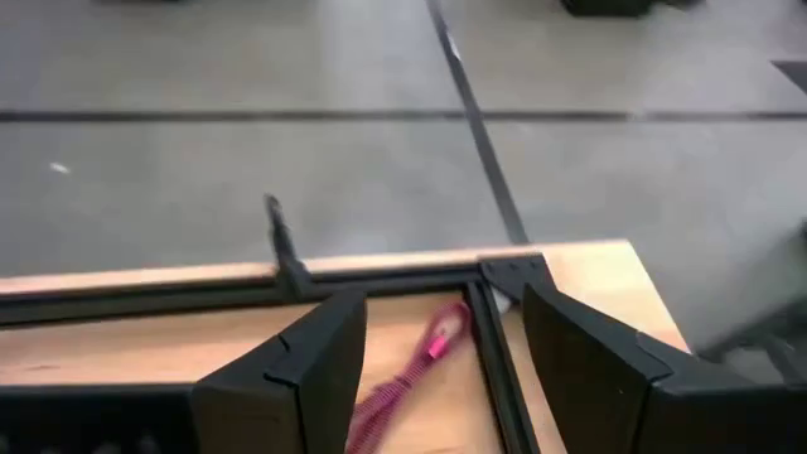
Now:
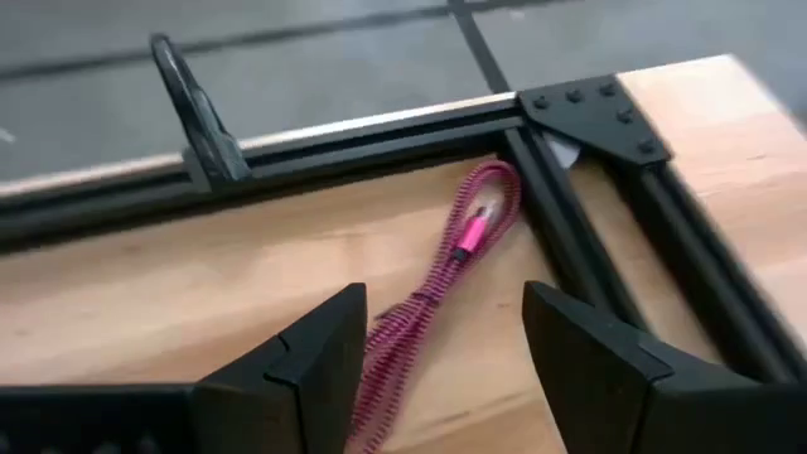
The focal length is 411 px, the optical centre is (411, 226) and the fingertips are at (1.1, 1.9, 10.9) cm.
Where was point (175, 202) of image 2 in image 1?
[258, 301]
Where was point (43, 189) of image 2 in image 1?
[175, 283]
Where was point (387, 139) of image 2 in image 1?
[395, 278]
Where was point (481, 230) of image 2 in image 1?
[442, 344]
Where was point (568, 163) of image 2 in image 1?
[502, 310]
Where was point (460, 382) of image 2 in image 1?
[419, 436]
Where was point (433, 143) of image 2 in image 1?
[422, 284]
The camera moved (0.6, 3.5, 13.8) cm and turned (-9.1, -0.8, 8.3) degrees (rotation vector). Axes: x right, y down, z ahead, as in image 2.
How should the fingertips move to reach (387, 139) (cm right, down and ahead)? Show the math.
Same point in image 1: (395, 278)
Lens distortion: small
Corrected for the turn = (395, 278) rotated by (9.1, 0.8, -8.3) degrees = (404, 214)
Parallax in y = 214 - 139 = 75 px
Pixels from centre = 214 - 226 = -12 px
Depth = (focal length * move down - pixels from centre * move ahead) / parallax = (411 * 3.5 - (-12) * 13.8) / 75 = (1438.5 - (-165.6)) / 75 = 1604.1 / 75 = 21.4 cm
Right of the camera = (x - centre x) * depth / focal length = (387 - 411) * 21.4 / 411 = -1.2 cm
Down from the camera = (y - centre y) * depth / focal length = (139 - 226) * 21.4 / 411 = -4.5 cm
From the fingertips = (right, down, depth) - fingertips = (-1.2, -4.5, 21.4) - (1.1, 1.9, 10.9) = (-2.3, -6.4, 10.5) cm
Would the fingertips close on that exact spot? no
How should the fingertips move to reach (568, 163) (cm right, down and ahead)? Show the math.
Same point in image 1: (502, 310)
Lens distortion: small
Corrected for the turn = (502, 310) rotated by (9.1, 0.8, -8.3) degrees = (513, 230)
Parallax in y = 230 - 163 = 67 px
Pixels from centre = 230 - 226 = 4 px
Depth = (focal length * move down - pixels from centre * move ahead) / parallax = (411 * 3.5 - 4 * 13.8) / 67 = (1438.5 - 55.2) / 67 = 1383.3 / 67 = 20.6 cm
Right of the camera = (x - centre x) * depth / focal length = (568 - 411) * 20.6 / 411 = 7.9 cm
Down from the camera = (y - centre y) * depth / focal length = (163 - 226) * 20.6 / 411 = -3.2 cm
From the fingertips = (right, down, depth) - fingertips = (7.9, -3.2, 20.6) - (1.1, 1.9, 10.9) = (6.8, -5.1, 9.7) cm
Would the fingertips close on that exact spot? no
